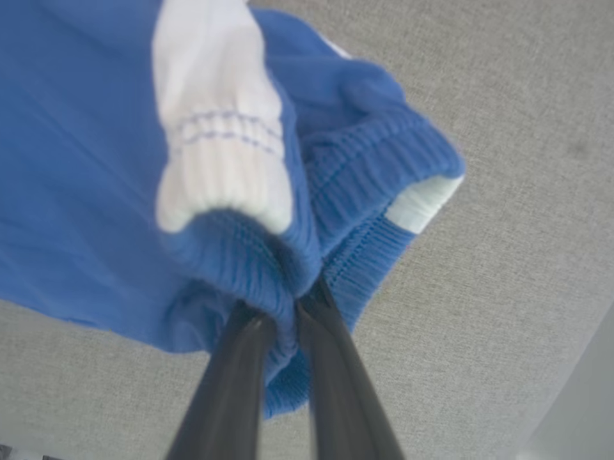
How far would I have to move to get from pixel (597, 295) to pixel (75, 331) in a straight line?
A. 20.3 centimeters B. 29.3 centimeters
B

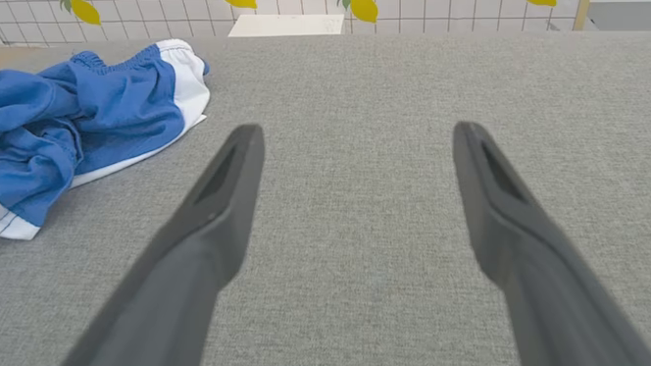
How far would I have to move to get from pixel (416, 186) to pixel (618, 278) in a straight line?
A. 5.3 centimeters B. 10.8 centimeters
B

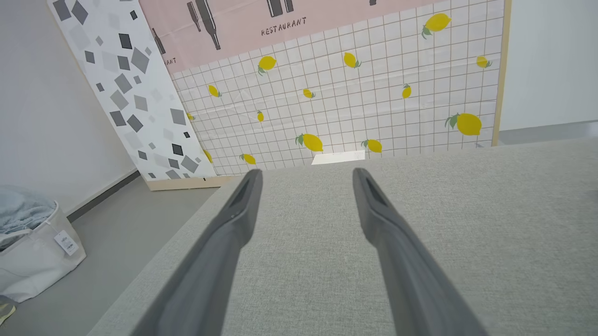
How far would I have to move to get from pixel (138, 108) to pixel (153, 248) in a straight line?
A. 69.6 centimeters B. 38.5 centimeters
A

